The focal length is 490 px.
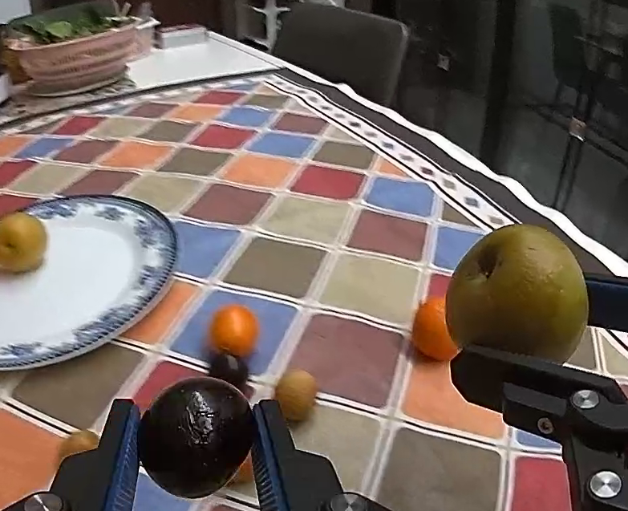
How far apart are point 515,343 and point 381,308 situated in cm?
20.9

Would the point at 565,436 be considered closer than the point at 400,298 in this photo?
Yes

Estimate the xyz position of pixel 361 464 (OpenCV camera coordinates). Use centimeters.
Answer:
(2.9, 10.9, 24.5)

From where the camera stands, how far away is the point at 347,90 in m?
0.758

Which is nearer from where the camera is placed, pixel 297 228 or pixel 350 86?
pixel 297 228

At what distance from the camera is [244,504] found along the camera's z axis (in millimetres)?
220

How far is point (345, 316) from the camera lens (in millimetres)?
338

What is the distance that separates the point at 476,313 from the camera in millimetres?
149

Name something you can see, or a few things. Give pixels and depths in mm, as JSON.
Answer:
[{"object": "dark plum", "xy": [197, 439], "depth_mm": 97}]

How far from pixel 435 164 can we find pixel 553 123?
1053mm

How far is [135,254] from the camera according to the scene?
37.2 cm

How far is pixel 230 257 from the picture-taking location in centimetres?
38.6

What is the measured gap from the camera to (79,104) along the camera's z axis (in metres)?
0.716

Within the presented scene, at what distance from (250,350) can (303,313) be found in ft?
0.186

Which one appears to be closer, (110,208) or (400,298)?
(400,298)

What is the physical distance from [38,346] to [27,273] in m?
0.102

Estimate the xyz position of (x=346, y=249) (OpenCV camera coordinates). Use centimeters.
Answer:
(2.7, -0.5, 40.6)

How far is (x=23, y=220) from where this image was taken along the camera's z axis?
0.338m
